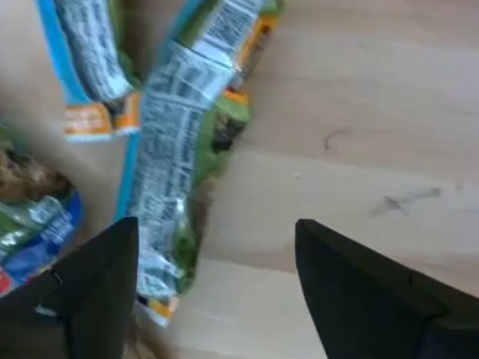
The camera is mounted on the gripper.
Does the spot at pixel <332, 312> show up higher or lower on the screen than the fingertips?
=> lower
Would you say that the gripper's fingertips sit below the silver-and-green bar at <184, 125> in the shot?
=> yes
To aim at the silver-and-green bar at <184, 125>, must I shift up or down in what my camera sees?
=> up
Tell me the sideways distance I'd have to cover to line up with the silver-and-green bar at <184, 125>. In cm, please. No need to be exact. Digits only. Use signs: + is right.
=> -1
